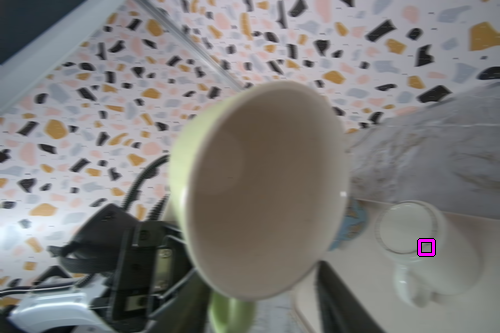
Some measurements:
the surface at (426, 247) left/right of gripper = right
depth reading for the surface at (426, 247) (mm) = 209
